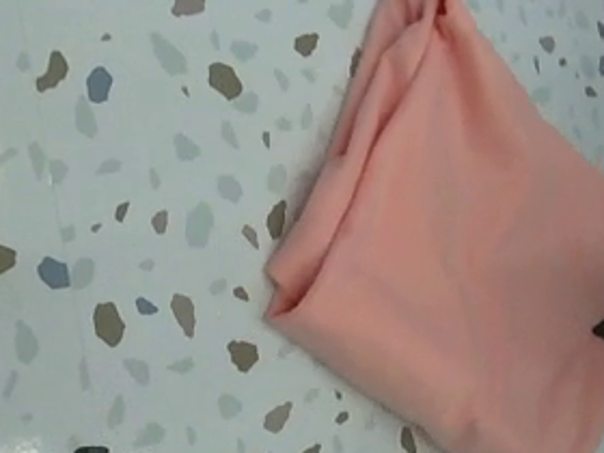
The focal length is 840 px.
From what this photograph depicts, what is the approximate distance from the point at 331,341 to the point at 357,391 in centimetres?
4.9

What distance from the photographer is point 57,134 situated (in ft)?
1.082

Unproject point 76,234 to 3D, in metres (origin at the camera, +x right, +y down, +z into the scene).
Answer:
(-0.091, 0.003, 0.332)

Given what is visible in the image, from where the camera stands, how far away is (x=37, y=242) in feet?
1.044

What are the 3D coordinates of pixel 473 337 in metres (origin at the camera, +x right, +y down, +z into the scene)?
(0.094, 0.063, 0.486)

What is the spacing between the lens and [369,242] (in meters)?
0.435

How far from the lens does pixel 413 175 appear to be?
467 millimetres

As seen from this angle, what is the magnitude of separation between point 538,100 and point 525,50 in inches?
1.34

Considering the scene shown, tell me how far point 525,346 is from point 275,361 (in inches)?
7.09

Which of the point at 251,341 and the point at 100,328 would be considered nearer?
the point at 100,328

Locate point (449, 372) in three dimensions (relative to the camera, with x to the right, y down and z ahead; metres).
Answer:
(0.078, 0.078, 0.461)

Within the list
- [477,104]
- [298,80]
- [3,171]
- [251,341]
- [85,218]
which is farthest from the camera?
[477,104]

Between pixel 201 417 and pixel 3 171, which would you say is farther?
pixel 201 417

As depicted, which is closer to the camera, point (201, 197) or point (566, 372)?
point (201, 197)

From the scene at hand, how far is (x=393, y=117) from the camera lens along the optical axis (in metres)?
0.463

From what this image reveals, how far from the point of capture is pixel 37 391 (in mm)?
311

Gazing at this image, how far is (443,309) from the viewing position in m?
0.472

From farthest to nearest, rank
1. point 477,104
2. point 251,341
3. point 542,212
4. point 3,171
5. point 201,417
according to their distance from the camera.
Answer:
point 542,212 > point 477,104 > point 251,341 > point 201,417 > point 3,171

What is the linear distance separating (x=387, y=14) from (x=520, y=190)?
132mm

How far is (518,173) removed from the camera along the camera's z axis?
0.525 m

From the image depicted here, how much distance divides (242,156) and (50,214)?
110mm

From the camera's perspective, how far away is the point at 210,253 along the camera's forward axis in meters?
0.383

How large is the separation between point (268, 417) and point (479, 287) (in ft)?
0.526
